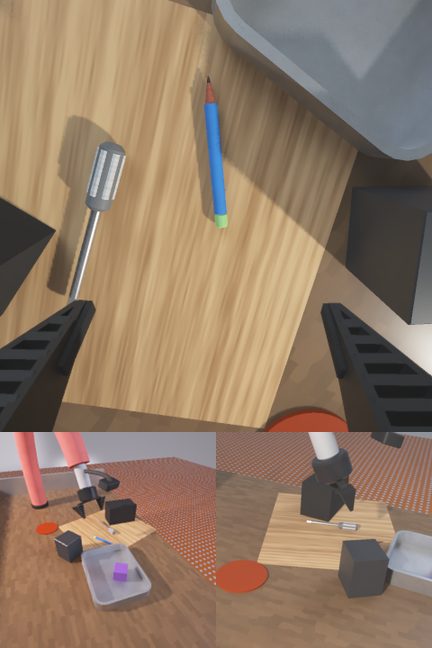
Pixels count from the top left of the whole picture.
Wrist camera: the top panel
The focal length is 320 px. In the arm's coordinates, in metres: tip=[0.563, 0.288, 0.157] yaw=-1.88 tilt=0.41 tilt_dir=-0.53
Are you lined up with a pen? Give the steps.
Pen: at (215, 156)
Spot straight below the gripper: (205, 232)
Gap right in the image: about 0.008 m
Gap up in the image: about 0.054 m
Image right, in the arm's axes = (cos(yaw), sin(yaw)) = (cos(-1.88), sin(-1.88)) = (-0.304, -0.953)
Image up, in the arm's axes = (-sin(yaw), cos(yaw)) = (0.953, -0.304)
Move = gap right * image right + gap up * image up = 0.008 * (-0.304, -0.953) + 0.054 * (0.953, -0.304) = (0.049, -0.024) m
Target = tip + move = (0.563, 0.288) + (0.049, -0.024) = (0.612, 0.264) m
Length of the move = sqrt(0.049^2 + (-0.024)^2) = 0.055 m
Lined up (within 0.02 m)? 0.055 >= 0.02, so no
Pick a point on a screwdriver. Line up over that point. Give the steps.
Screwdriver: at (98, 203)
Spot straight below the gripper: (205, 232)
Gap right in the image: about -0.068 m
Gap up in the image: about 0.026 m
Image right, in the arm's axes = (cos(yaw), sin(yaw)) = (cos(-1.88), sin(-1.88)) = (-0.304, -0.953)
Image up, in the arm's axes = (-sin(yaw), cos(yaw)) = (0.953, -0.304)
Move = gap right * image right + gap up * image up = -0.068 * (-0.304, -0.953) + 0.026 * (0.953, -0.304) = (0.045, 0.057) m
Target = tip + move = (0.563, 0.288) + (0.045, 0.057) = (0.608, 0.345) m
Length of the move = sqrt(0.045^2 + 0.057^2) = 0.073 m
Lined up already (within 0.02 m)? 0.073 >= 0.02, so no
